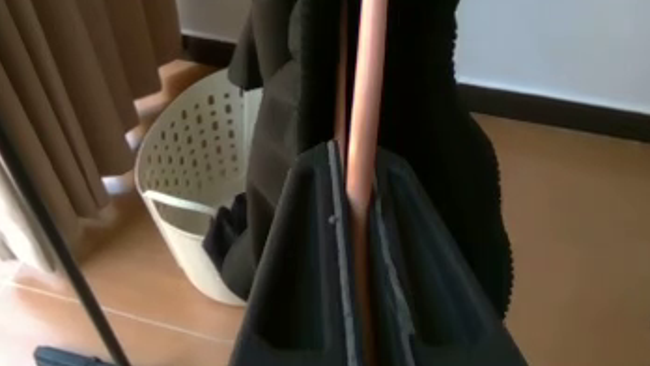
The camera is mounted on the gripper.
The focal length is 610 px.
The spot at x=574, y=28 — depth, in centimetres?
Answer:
Around 137.9 centimetres.
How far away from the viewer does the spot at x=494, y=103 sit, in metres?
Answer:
Around 1.565 metres.
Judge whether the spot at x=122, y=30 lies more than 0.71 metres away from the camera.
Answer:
Yes.
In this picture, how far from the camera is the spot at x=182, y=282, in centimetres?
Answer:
Around 127.0 centimetres.
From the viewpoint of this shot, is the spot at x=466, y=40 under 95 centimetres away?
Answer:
No.
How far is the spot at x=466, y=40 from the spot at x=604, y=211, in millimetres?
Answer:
Around 510 millimetres.
